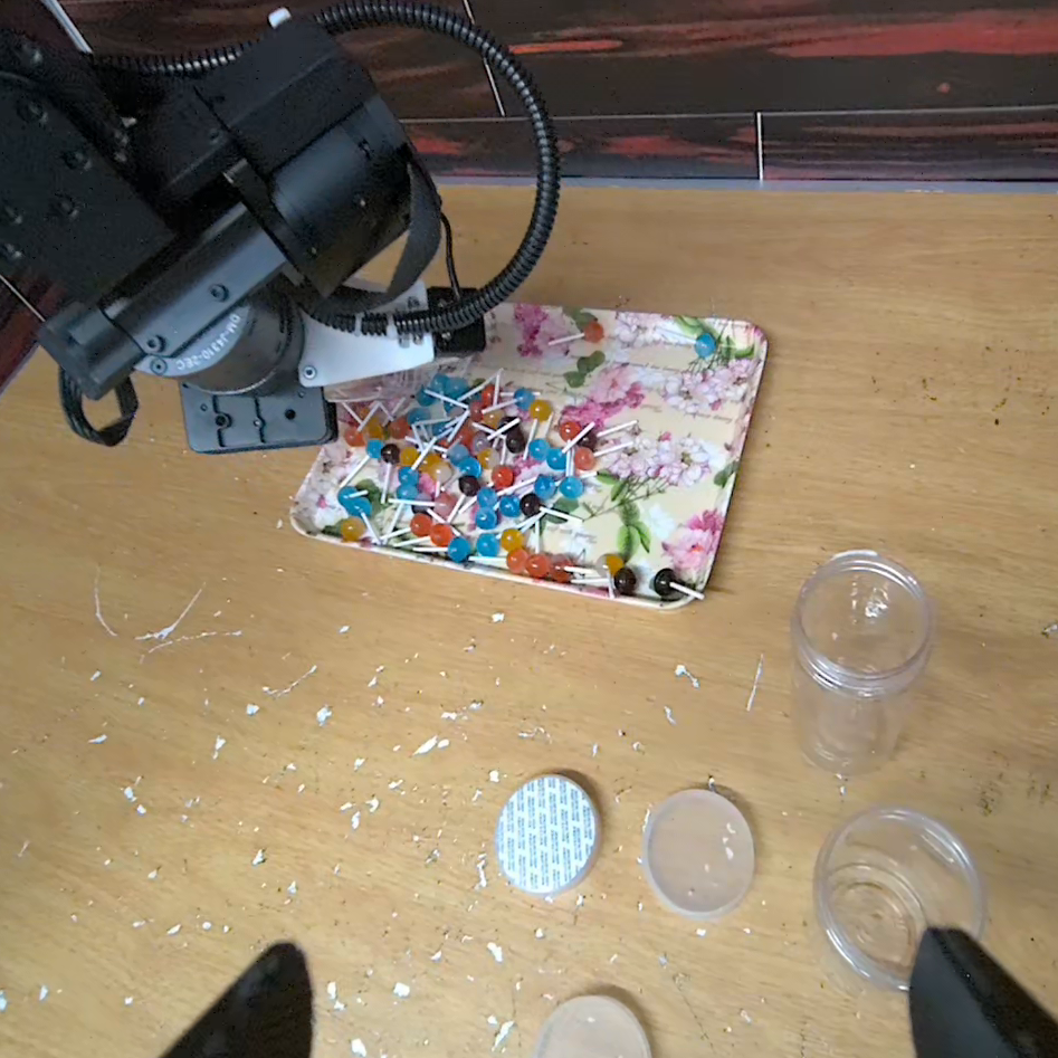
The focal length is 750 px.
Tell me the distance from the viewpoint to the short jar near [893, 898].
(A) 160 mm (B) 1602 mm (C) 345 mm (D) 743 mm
C
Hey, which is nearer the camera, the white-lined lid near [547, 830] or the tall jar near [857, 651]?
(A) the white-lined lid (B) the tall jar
B
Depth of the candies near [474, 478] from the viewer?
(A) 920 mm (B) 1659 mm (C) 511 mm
C
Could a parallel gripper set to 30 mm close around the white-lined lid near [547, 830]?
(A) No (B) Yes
A
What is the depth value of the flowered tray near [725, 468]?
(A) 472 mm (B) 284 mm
A
